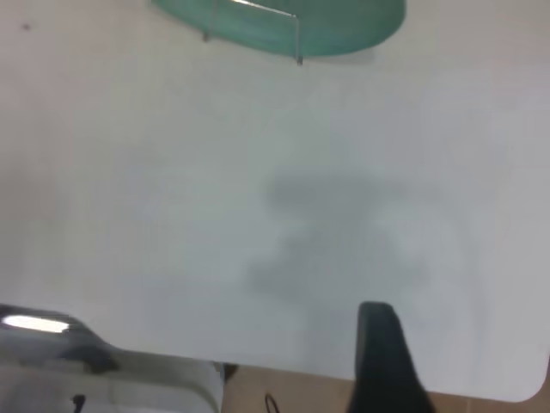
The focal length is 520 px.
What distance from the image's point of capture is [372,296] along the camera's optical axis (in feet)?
1.56

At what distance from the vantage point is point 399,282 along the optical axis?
47.7 centimetres

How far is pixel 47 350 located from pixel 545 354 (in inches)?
17.71

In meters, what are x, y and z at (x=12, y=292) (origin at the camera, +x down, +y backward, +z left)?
(0.071, -0.460, 0.225)

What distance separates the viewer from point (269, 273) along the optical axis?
0.47 meters

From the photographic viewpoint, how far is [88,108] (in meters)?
0.46

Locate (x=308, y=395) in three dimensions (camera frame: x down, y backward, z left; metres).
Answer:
(0.178, -0.508, -0.036)

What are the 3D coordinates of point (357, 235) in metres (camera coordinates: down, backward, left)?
(0.022, -0.474, -0.079)

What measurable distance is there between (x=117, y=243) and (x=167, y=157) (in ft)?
0.29

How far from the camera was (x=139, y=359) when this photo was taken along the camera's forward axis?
46.7 centimetres

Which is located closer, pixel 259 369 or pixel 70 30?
pixel 70 30

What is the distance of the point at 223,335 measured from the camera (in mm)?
470

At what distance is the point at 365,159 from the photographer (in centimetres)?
47.2

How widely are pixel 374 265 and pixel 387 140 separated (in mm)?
113

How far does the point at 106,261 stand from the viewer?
463 millimetres

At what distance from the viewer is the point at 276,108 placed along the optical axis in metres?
0.47

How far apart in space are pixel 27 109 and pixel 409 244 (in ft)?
1.17

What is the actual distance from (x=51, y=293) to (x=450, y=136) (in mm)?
381

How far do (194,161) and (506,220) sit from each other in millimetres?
288
